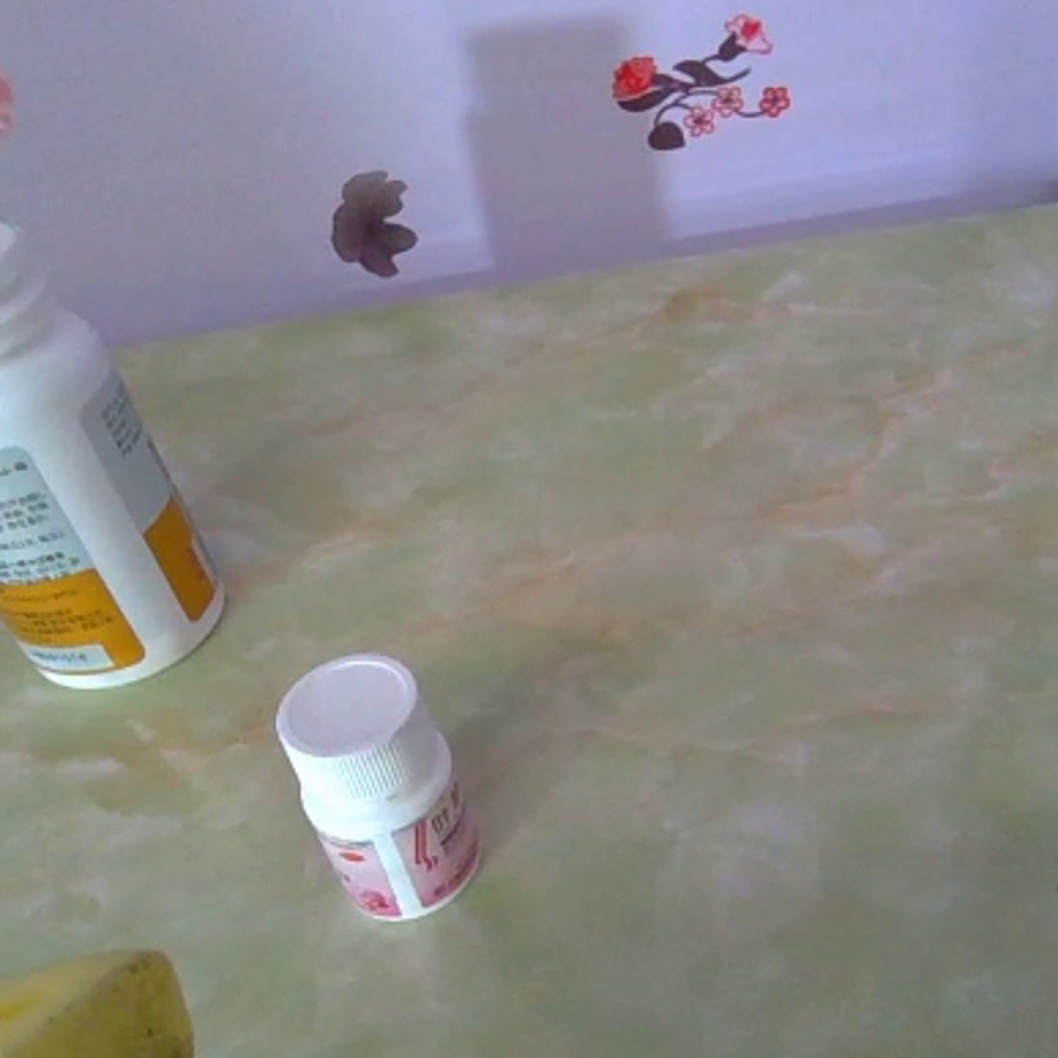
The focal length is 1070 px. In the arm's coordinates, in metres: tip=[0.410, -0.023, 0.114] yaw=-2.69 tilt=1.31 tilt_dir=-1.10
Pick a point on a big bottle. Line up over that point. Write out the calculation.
Big bottle: at (28, 460)
Where the gripper would land: below the picture
Error right in the picture ≈ -0.147 m
Error up in the picture ≈ 0.142 m
Picture right, in the arm's axes = (cos(yaw), sin(yaw)) = (cos(-2.69), sin(-2.69)) = (-0.900, -0.436)
Picture up, in the arm's axes = (-sin(yaw), cos(yaw)) = (0.436, -0.900)
Move = error right · picture right + error up · picture up = -0.147 · (-0.900, -0.436) + 0.142 · (0.436, -0.900) = (0.194, -0.064) m
Target = tip + move = (0.410, -0.023) + (0.194, -0.064) = (0.604, -0.087) m
Length of the move = √(0.194² + (-0.064)²) = 0.204 m
Lined up before the move (within 0.02 m)? 0.204 ≥ 0.02, so no
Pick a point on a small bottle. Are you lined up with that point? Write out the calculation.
Small bottle: at (378, 788)
Where the gripper would land: below the picture
Error right in the picture ≈ -0.063 m
Error up in the picture ≈ 0.074 m
Picture right, in the arm's axes = (cos(yaw), sin(yaw)) = (cos(-2.69), sin(-2.69)) = (-0.900, -0.436)
Picture up, in the arm's axes = (-sin(yaw), cos(yaw)) = (0.436, -0.900)
Move = error right · picture right + error up · picture up = -0.063 · (-0.900, -0.436) + 0.074 · (0.436, -0.900) = (0.089, -0.039) m
Target = tip + move = (0.410, -0.023) + (0.089, -0.039) = (0.499, -0.062) m
Length of the move = √(0.089² + (-0.039)²) = 0.097 m
Lined up (within 0.02 m)? 0.097 ≥ 0.02, so no
